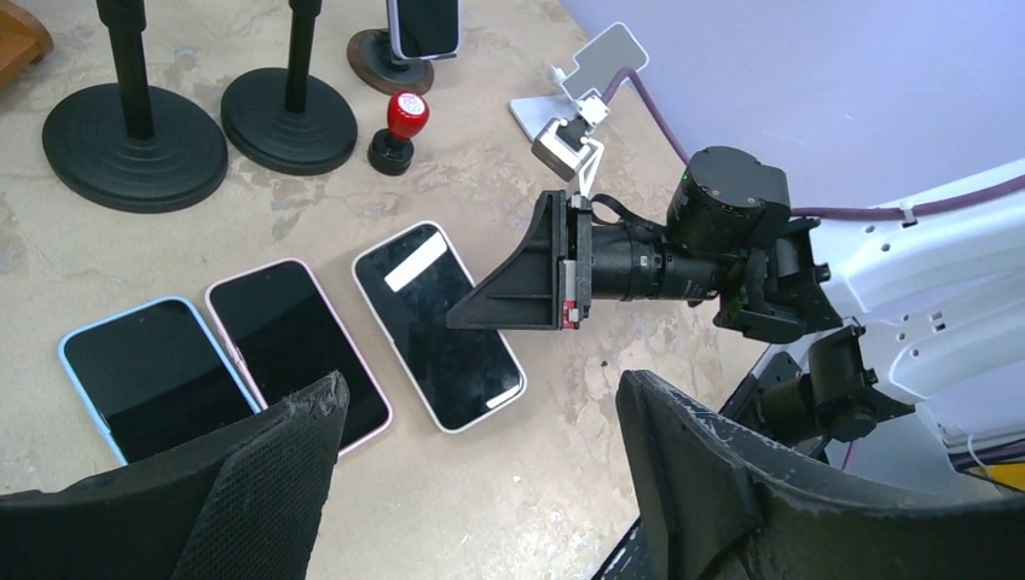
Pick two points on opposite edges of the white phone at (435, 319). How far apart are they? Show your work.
True size ≈ 17.2 cm
Edges: (390, 238), (489, 415)
Size in the image = √((489 - 390)² + (415 - 238)²) = 203 px
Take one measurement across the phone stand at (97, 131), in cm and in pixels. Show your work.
True size ≈ 9.5 cm
Edges: (48, 161), (166, 91)
Size in the image = √((166 - 48)² + (161 - 91)²) = 137 px
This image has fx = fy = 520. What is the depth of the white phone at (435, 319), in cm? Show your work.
Distance = focal length × true size / size in the image = 520 × 17.2 / 203 = 44.1 cm
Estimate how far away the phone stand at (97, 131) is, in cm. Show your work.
Distance = focal length × true size / size in the image = 520 × 9.5 / 137 = 36.1 cm
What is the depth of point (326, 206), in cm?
44.5
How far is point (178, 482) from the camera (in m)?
0.074
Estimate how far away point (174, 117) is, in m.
0.396
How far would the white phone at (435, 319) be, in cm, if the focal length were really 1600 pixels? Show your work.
Distance = focal length × true size / size in the image = 1600 × 17.2 / 203 = 135.6 cm
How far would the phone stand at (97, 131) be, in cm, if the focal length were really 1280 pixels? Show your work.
Distance = focal length × true size / size in the image = 1280 × 9.5 / 137 = 88.8 cm
